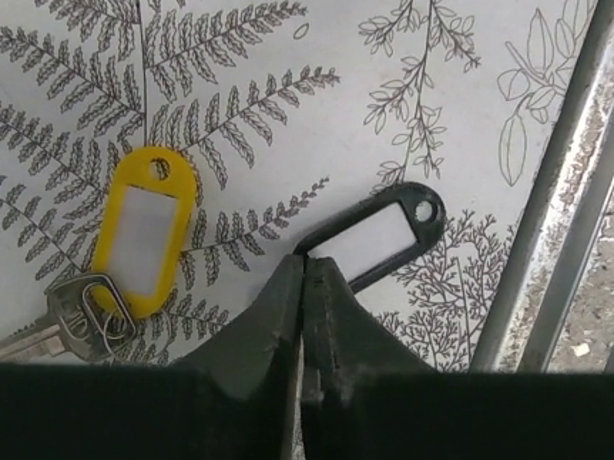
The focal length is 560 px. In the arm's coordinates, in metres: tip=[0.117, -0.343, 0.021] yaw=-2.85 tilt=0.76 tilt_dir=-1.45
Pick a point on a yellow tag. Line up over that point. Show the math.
Yellow tag: pixel (143, 230)
Spot straight below the gripper: (296, 260)
Error right in the image ≈ -0.042 m
Error up in the image ≈ 0.010 m
Image right, in the arm's axes = (cos(yaw), sin(yaw)) = (cos(-2.85), sin(-2.85)) = (-0.958, -0.287)
Image up, in the arm's axes = (-sin(yaw), cos(yaw)) = (0.287, -0.958)
Move = error right * image right + error up * image up = -0.042 * (-0.958, -0.287) + 0.010 * (0.287, -0.958) = (0.043, 0.002) m
New position = tip + move = (0.117, -0.343) + (0.043, 0.002) = (0.160, -0.341) m
Length of the move = sqrt(0.043^2 + 0.002^2) = 0.043 m
Lined up to begin with (within 0.02 m)? 0.043 >= 0.02, so no
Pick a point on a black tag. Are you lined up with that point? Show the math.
Black tag: pixel (375, 234)
Spot straight below the gripper: (296, 260)
Error right in the image ≈ 0.023 m
Error up in the image ≈ 0.008 m
Image right, in the arm's axes = (cos(yaw), sin(yaw)) = (cos(-2.85), sin(-2.85)) = (-0.958, -0.287)
Image up, in the arm's axes = (-sin(yaw), cos(yaw)) = (0.287, -0.958)
Move = error right * image right + error up * image up = 0.023 * (-0.958, -0.287) + 0.008 * (0.287, -0.958) = (-0.020, -0.014) m
New position = tip + move = (0.117, -0.343) + (-0.020, -0.014) = (0.097, -0.357) m
Length of the move = sqrt((-0.020)^2 + (-0.014)^2) = 0.024 m
Lined up (within 0.02 m)? 0.024 >= 0.02, so no
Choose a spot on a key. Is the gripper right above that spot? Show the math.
Key: pixel (66, 321)
Spot straight below the gripper: (296, 260)
Error right in the image ≈ -0.063 m
Error up in the image ≈ -0.015 m
Image right, in the arm's axes = (cos(yaw), sin(yaw)) = (cos(-2.85), sin(-2.85)) = (-0.958, -0.287)
Image up, in the arm's axes = (-sin(yaw), cos(yaw)) = (0.287, -0.958)
Move = error right * image right + error up * image up = -0.063 * (-0.958, -0.287) + (-0.015) * (0.287, -0.958) = (0.056, 0.032) m
New position = tip + move = (0.117, -0.343) + (0.056, 0.032) = (0.173, -0.311) m
Length of the move = sqrt(0.056^2 + 0.032^2) = 0.064 m
Lined up (within 0.02 m)? 0.064 >= 0.02, so no
